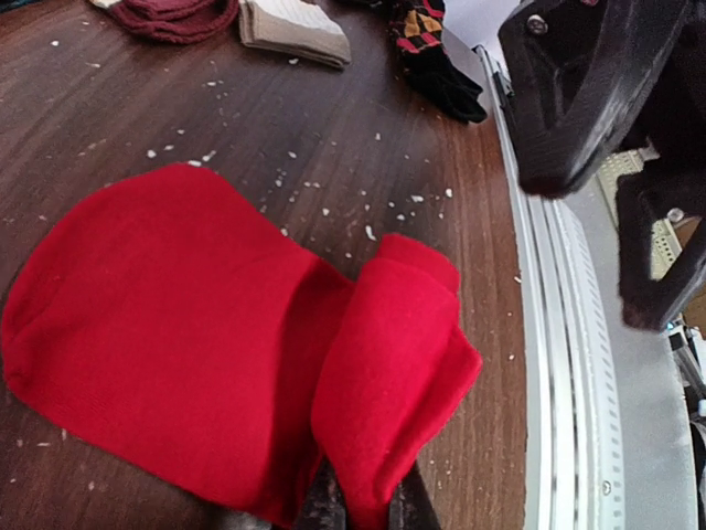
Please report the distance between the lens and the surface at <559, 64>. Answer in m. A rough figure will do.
0.09 m
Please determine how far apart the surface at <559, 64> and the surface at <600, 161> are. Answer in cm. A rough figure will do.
5 cm
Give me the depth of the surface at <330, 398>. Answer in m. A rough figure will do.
0.08 m
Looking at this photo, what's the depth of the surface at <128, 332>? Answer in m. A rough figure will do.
0.08 m
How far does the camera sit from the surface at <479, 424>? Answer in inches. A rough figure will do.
6 in
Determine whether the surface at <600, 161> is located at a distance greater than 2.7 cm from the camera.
Yes
